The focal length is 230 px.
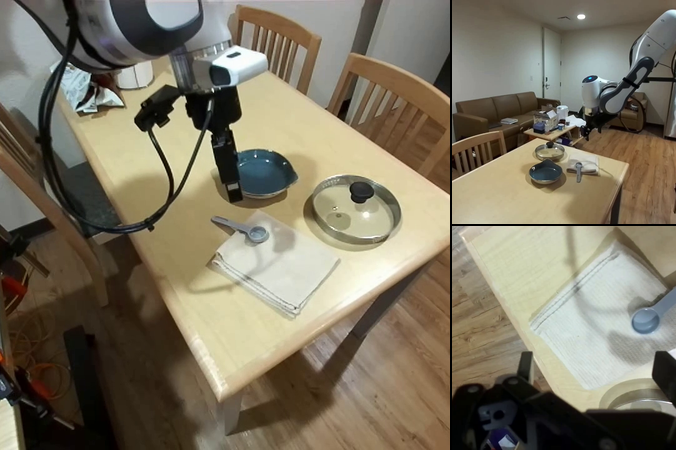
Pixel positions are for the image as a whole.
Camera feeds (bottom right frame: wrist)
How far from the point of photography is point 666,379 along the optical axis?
14.8cm

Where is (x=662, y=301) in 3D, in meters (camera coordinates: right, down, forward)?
(0.137, -0.052, 0.327)

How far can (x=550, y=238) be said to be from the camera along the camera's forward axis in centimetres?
34.4

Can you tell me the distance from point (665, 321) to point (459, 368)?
1946 mm

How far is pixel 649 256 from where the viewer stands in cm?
32.1

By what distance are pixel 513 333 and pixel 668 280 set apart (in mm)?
1334

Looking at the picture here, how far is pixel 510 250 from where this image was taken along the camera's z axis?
1.213ft

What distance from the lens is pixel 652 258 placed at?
321 mm

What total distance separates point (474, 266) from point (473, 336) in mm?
556

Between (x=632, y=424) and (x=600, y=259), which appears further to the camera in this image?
(x=600, y=259)

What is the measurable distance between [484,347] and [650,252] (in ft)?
5.220

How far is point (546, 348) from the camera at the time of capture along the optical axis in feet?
1.474

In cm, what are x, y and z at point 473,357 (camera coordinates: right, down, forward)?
(-73.4, 16.4, 182.2)

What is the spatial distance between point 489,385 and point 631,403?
5.659 ft

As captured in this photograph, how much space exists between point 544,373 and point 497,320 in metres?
1.149

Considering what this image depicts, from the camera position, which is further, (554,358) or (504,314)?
(504,314)

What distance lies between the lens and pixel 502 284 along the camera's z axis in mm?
406

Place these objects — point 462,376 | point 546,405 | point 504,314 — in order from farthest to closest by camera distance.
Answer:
point 462,376
point 504,314
point 546,405

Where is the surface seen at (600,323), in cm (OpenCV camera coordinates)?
(5.9, -2.3, 37.8)

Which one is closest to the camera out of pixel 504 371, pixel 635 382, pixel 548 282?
pixel 548 282

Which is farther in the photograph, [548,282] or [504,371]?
[504,371]

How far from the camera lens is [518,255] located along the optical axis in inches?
14.61

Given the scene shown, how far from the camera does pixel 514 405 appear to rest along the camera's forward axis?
108mm
